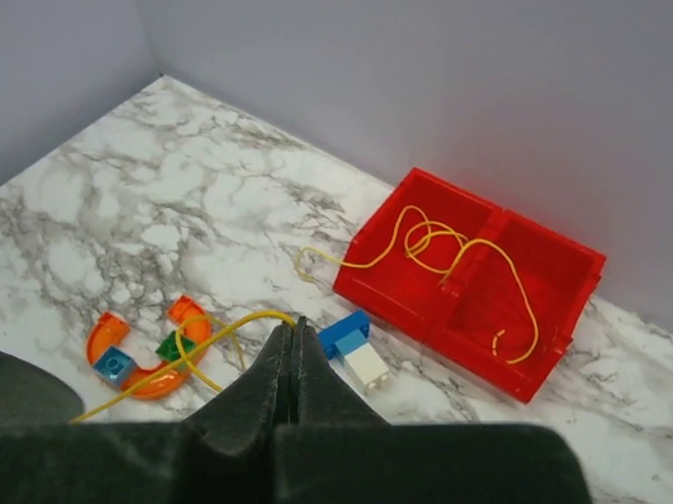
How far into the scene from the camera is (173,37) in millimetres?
805

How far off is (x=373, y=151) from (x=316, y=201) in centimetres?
10.5

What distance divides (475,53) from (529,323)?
30.2 cm

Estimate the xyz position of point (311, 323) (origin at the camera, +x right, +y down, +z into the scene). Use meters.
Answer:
(-0.030, 0.084, 0.584)

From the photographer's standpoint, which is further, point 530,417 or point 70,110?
point 70,110

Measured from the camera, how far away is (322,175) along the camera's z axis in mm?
726

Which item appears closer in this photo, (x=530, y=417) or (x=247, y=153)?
(x=530, y=417)

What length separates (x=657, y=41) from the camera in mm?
412

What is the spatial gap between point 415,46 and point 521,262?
27.8cm

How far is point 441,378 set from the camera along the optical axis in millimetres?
547

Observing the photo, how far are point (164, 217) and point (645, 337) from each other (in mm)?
620

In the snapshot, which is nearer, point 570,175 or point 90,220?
point 570,175

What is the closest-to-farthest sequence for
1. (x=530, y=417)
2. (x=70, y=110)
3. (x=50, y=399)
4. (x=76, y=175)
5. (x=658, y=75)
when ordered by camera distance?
(x=50, y=399)
(x=658, y=75)
(x=530, y=417)
(x=76, y=175)
(x=70, y=110)

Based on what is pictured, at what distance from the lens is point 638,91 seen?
44.4 cm

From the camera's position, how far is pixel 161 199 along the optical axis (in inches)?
27.45

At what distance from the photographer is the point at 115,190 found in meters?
0.71

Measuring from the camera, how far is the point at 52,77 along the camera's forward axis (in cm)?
73.8

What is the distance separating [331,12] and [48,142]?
50.3cm

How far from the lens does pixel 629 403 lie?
1.748 ft

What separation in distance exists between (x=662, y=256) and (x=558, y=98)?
0.20 m

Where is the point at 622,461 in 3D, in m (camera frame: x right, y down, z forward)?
(0.287, 0.210, 0.497)

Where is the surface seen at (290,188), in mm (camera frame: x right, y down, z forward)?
(-65, -91, 712)

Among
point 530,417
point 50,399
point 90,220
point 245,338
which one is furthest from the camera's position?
point 90,220
